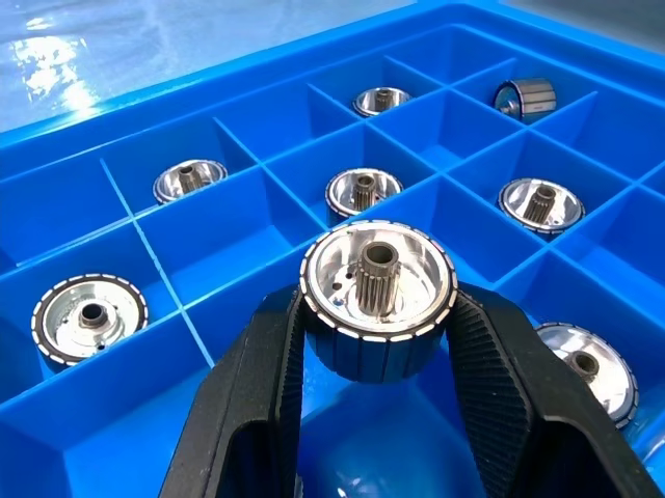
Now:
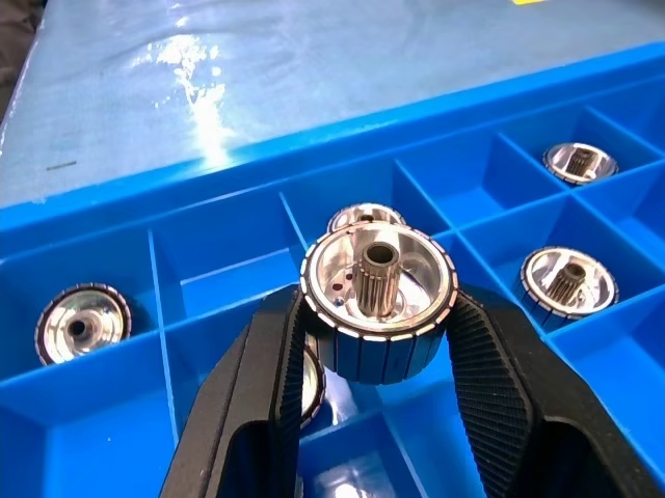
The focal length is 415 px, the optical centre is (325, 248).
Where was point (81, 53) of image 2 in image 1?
out of view
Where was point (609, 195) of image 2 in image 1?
[404, 123]
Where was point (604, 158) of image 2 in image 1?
[401, 95]
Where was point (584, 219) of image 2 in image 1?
[380, 143]
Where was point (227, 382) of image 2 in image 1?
on the gripper
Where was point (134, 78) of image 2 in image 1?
out of view
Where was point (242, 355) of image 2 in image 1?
on the gripper
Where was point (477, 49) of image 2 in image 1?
[315, 26]
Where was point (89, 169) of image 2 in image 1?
out of view
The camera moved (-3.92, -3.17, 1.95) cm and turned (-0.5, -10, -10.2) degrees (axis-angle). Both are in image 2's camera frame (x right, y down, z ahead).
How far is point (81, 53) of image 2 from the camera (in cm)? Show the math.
Same point in image 1: out of view, so can't triangulate
Estimated depth ≈ 40.1 cm
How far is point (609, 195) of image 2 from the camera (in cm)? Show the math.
Same point in image 1: (404, 123)
Lens distortion: small
Without the rotation = (404, 123) rotated by (0.5, 10, 10.2) degrees = (505, 136)
Disparity in x = 505 - 609 = -104 px
Pixels from centre = 505 - 325 = 180 px
Depth = (focal length × move right - pixels from centre × move ahead) / disparity = (415 × (-3.92) - 180 × 1.95) / (-104) = (-1626.8 - 351) / (-104) = -1977.8 / (-104) = 19.0 cm
